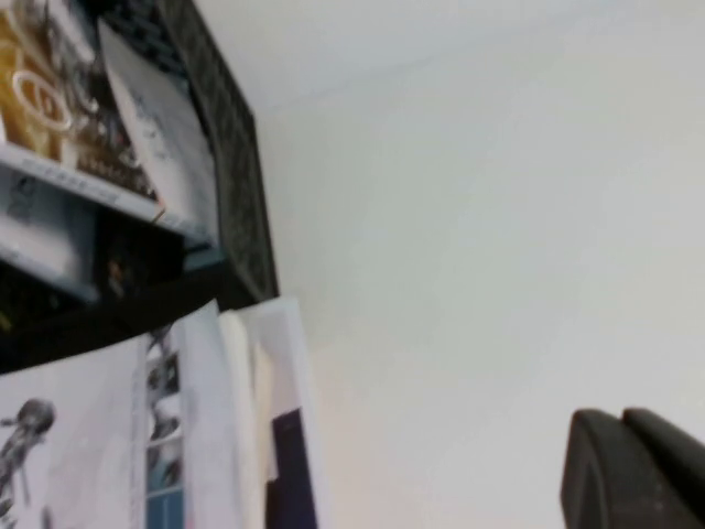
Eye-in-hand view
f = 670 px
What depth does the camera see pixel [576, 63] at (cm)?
57 cm or so.

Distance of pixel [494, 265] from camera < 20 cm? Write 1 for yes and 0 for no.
0

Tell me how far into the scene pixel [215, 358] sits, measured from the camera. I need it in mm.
Estimated at 362 mm.

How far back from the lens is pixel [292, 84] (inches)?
It's 24 in away.

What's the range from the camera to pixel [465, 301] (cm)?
Depth: 45 cm.

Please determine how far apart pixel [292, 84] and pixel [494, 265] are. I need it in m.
My estimate is 0.27 m.

